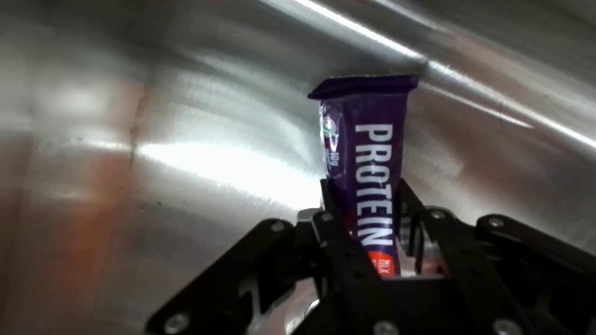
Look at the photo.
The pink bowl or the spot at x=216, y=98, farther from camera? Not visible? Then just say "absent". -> absent
